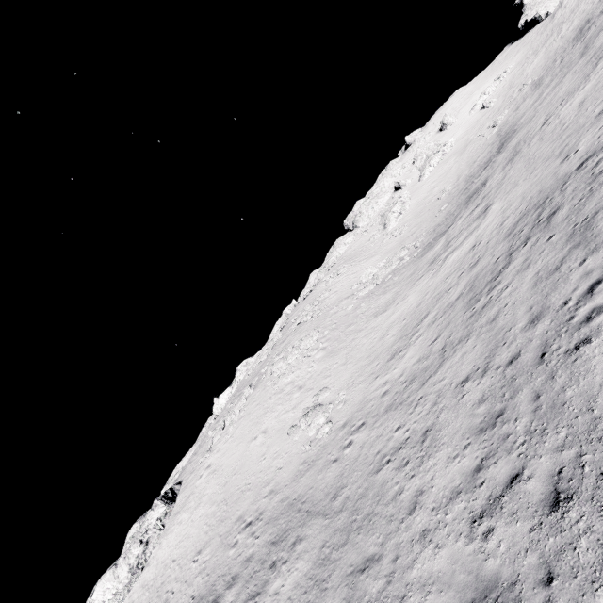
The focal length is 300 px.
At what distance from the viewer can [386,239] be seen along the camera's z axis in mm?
48062

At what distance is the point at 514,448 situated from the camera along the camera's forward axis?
7.61 meters

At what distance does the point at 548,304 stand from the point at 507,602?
8.48 metres

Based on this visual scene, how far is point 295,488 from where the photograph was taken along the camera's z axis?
16375 mm

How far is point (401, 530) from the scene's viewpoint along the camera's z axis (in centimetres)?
880

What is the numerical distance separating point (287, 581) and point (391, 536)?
215 inches

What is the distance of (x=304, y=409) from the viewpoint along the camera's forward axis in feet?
75.6

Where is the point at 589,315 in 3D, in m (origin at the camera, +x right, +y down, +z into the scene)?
(8.02, 0.38, 8.40)

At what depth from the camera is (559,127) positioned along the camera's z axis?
2252 centimetres

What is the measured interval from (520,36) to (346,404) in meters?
92.2

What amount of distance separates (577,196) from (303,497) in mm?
18998

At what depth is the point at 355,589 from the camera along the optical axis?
28.5ft

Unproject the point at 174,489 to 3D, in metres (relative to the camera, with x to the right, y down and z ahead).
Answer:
(-13.30, 19.73, 31.64)

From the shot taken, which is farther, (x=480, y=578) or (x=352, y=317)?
(x=352, y=317)

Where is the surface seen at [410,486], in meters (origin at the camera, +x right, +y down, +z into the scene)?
(3.54, 6.03, 9.82)

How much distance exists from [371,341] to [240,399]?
2098 centimetres

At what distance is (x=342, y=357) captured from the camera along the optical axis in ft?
82.6

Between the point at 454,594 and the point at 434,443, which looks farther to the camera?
the point at 434,443

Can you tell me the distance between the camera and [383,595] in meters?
7.77

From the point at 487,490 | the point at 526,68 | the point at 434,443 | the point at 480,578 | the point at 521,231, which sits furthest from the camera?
the point at 526,68

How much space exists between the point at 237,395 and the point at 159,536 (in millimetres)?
16602

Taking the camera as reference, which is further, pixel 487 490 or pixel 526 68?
pixel 526 68

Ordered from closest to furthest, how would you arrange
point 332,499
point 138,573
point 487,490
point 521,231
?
point 487,490 → point 332,499 → point 521,231 → point 138,573
